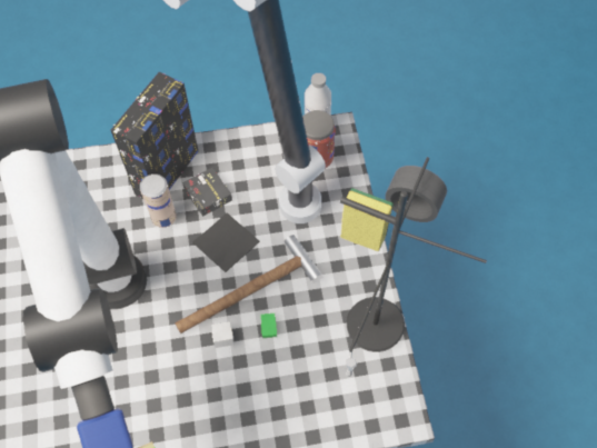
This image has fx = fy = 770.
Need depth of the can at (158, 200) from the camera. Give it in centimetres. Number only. 155
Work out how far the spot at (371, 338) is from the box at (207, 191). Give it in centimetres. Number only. 47
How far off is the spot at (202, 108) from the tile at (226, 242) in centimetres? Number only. 139
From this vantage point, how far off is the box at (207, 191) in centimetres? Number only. 166
